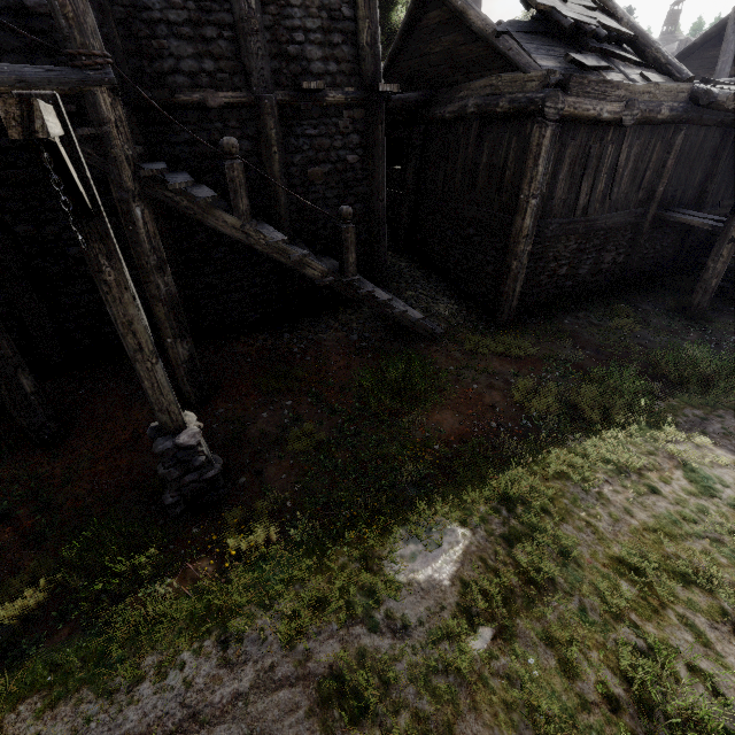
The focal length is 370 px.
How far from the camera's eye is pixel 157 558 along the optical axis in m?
4.48

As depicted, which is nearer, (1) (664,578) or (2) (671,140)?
(1) (664,578)

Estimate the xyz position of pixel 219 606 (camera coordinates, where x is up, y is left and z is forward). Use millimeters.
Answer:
(-2695, 1661, 4137)

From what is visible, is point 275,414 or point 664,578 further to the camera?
point 275,414

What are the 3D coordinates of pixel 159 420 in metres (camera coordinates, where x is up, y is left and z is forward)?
(-0.67, 2.61, 4.61)

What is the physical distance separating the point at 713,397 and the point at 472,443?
5195 mm

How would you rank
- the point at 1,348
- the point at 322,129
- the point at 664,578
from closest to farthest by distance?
1. the point at 664,578
2. the point at 1,348
3. the point at 322,129

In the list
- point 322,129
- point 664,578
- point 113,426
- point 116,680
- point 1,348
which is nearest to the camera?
point 116,680

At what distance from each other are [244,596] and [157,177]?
576 centimetres

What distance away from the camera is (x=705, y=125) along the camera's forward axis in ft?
33.2

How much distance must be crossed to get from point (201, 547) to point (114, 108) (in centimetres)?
582

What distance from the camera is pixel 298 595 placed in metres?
4.21

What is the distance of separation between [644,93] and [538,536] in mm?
10582

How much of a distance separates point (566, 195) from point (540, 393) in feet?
17.6

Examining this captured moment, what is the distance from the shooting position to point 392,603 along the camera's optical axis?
4105mm

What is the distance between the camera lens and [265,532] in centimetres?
488

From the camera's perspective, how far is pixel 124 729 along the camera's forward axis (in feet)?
10.5

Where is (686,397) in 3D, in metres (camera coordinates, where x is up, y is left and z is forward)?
(-0.61, -6.36, 7.33)

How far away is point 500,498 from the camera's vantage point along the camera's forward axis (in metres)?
5.29

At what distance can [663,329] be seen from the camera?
9914 millimetres

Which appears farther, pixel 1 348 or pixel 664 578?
pixel 1 348

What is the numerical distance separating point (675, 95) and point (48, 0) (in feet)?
41.5

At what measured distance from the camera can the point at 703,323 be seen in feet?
32.9
